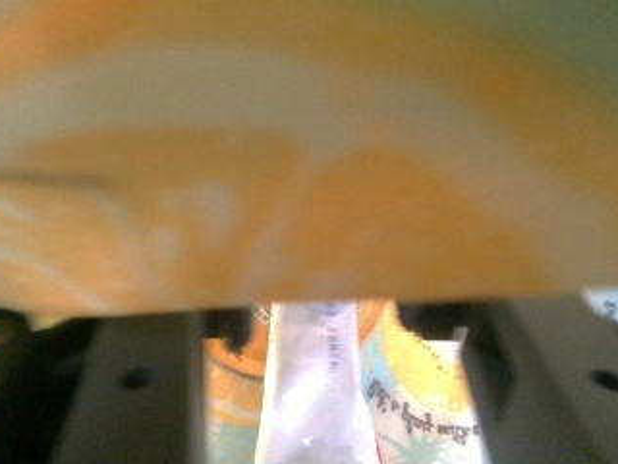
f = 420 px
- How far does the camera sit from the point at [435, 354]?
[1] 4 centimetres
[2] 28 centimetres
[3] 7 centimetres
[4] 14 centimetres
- 4
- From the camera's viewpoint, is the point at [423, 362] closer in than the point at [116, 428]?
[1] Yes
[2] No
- 2
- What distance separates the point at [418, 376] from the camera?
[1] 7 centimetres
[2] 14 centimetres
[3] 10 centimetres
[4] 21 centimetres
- 2
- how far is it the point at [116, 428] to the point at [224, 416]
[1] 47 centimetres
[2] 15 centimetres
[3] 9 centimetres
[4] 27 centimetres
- 3
